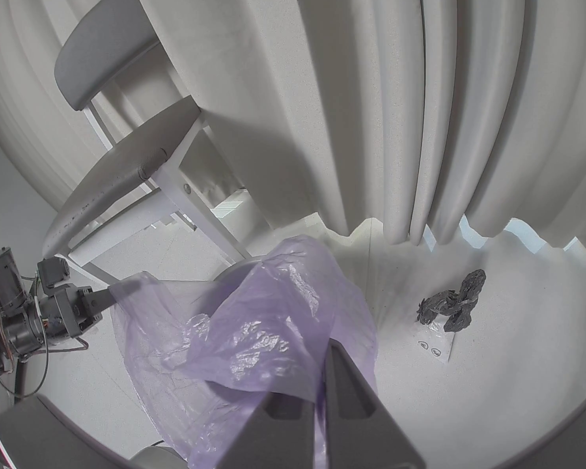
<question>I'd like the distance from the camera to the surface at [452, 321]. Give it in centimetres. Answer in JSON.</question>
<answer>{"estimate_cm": 25.9}</answer>
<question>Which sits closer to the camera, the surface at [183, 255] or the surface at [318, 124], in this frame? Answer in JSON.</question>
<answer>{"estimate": "surface at [318, 124]"}</answer>
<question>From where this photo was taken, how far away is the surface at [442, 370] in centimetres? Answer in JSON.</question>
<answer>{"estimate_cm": 30.9}</answer>
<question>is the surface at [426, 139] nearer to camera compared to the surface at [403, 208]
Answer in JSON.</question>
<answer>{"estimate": true}</answer>
